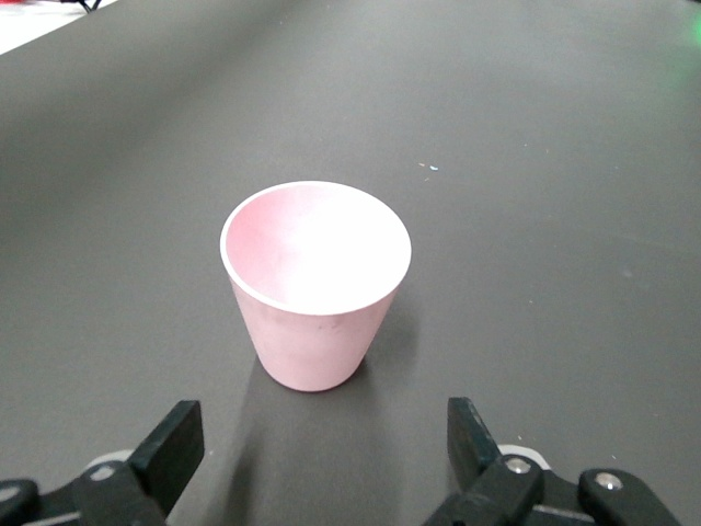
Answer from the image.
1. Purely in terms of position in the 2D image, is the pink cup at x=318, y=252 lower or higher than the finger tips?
higher
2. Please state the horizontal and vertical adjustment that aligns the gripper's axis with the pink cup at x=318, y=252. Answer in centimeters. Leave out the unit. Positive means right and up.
-0.8, 6.5
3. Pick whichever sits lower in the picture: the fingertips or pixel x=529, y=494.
pixel x=529, y=494
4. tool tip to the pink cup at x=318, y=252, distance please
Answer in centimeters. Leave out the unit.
8.7
